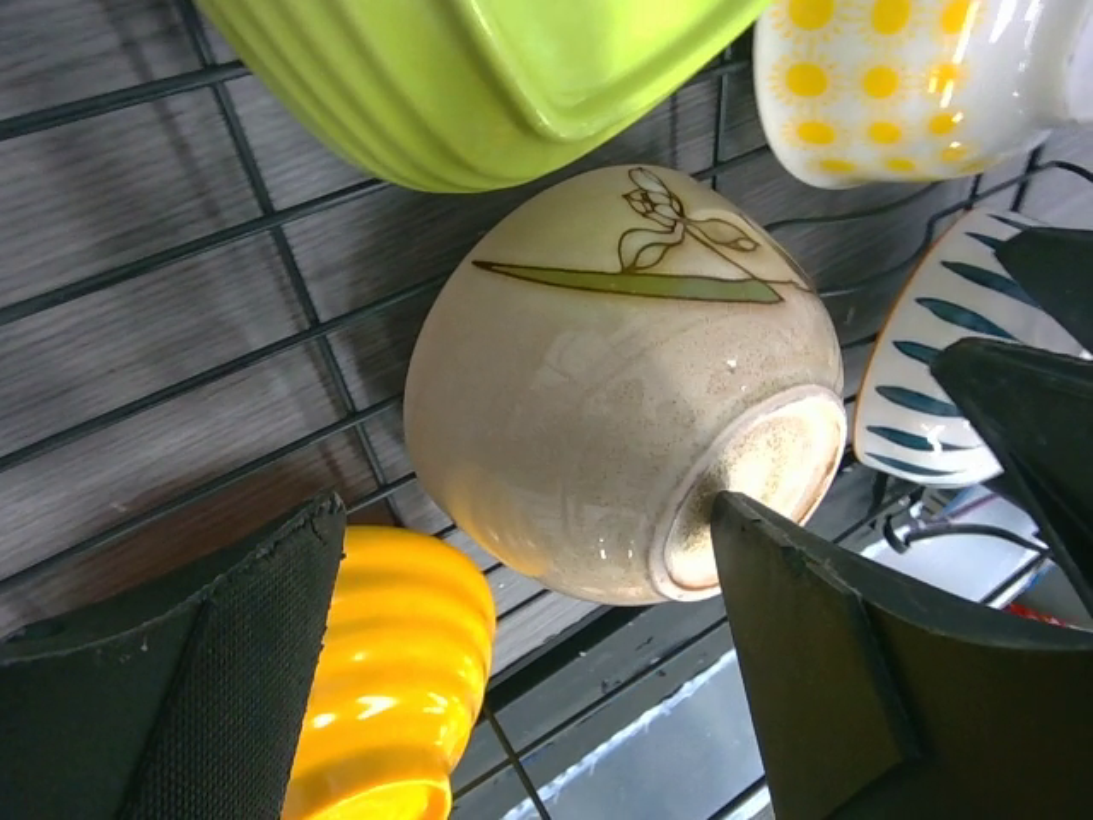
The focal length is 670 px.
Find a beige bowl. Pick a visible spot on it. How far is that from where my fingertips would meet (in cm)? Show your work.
Where the fingertips would meet: pixel (532, 496), depth ≈ 14.9 cm
Beige bowl: pixel (627, 357), depth ≈ 13.1 cm
Ahead = object depth - fingertip depth = 13.1 - 14.9 = -1.8 cm
Right of the fingertips ≈ 1.9 cm
Down from the fingertips ≈ -2.9 cm
Total distance = √(ahead² + right² + down²) = √((-1.8)² + 1.9² + (-2.9)²) = 3.9 cm
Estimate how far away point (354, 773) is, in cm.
15.0
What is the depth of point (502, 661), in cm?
30.2
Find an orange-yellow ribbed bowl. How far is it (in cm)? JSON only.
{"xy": [407, 644], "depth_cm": 16.8}
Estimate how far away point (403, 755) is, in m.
0.159
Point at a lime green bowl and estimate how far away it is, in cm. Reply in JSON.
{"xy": [525, 93], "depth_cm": 9.0}
